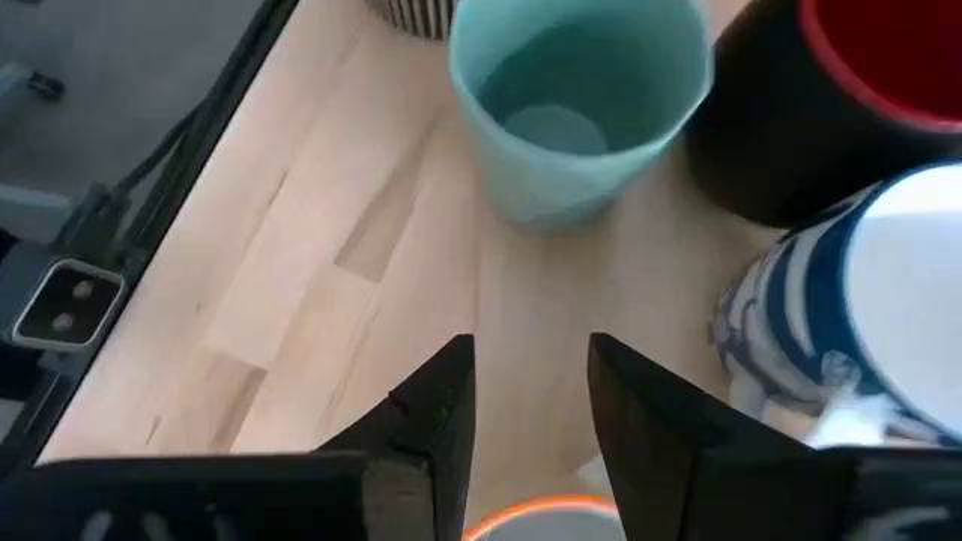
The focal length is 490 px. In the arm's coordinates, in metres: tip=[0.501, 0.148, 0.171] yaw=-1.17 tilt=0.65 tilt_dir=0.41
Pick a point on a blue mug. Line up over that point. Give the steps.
Blue mug: at (836, 325)
Spot straight below the gripper: (512, 388)
Error right in the image ≈ 0.088 m
Error up in the image ≈ 0.012 m
Image right, in the arm's axes = (cos(yaw), sin(yaw)) = (cos(-1.17), sin(-1.17)) = (0.390, -0.921)
Image up, in the arm's axes = (-sin(yaw), cos(yaw)) = (0.921, 0.390)
Move = error right * image right + error up * image up = 0.088 * (0.390, -0.921) + 0.012 * (0.921, 0.390) = (0.045, -0.076) m
Target = tip + move = (0.501, 0.148) + (0.045, -0.076) = (0.546, 0.072) m
Length of the move = sqrt(0.045^2 + (-0.076)^2) = 0.088 m
Lined up before moving (within 0.02 m)? 0.088 >= 0.02, so no
